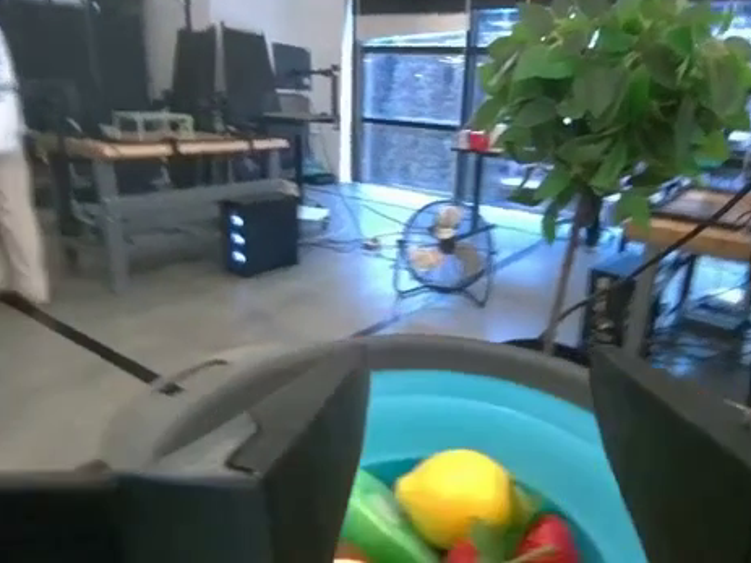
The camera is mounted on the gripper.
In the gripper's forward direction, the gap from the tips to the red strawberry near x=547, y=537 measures 6.0 cm.
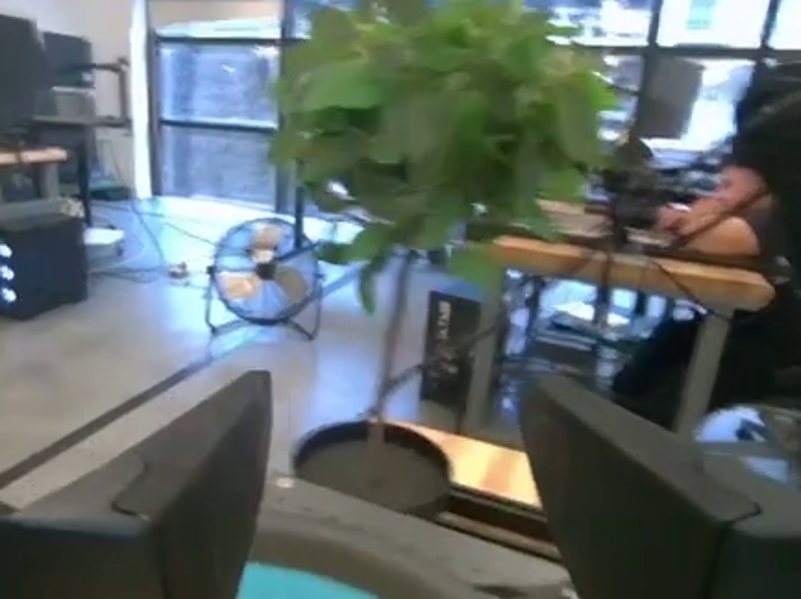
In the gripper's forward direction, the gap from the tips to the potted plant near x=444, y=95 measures 21.0 cm.
